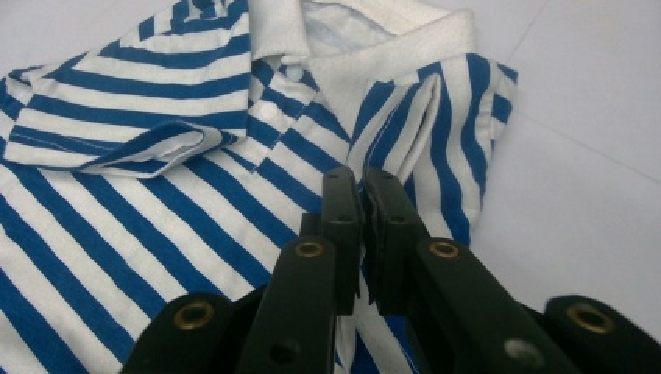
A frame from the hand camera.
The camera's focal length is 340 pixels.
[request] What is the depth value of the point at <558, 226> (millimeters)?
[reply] 140 millimeters.
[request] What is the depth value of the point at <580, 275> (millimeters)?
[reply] 133 millimeters.
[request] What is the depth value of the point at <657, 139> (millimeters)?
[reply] 150 millimeters.
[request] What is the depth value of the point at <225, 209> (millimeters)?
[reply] 147 millimeters.
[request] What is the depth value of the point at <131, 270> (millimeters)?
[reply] 144 millimeters.
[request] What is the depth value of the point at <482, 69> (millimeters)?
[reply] 127 millimeters.
